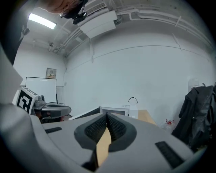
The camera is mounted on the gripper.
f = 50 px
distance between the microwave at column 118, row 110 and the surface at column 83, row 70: 1.46 meters
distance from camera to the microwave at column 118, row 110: 0.49 meters
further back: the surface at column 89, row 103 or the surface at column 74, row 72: the surface at column 74, row 72
